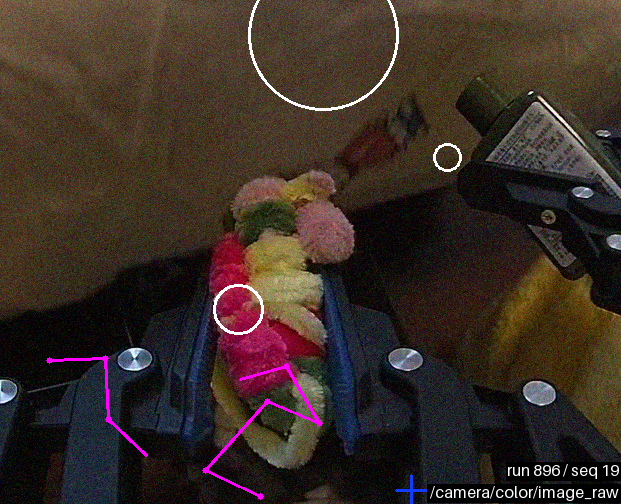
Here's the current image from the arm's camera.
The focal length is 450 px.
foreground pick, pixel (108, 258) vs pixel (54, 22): Pixel (54, 22).
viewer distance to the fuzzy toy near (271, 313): 10.0 centimetres.
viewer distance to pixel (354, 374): 8.3 centimetres.
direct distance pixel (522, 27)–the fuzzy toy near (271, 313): 18.7 centimetres.
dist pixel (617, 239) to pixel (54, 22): 15.6 centimetres.
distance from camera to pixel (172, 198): 18.3 centimetres.
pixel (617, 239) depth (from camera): 9.6 centimetres.
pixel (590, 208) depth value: 11.0 centimetres.
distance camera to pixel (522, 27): 18.4 centimetres.
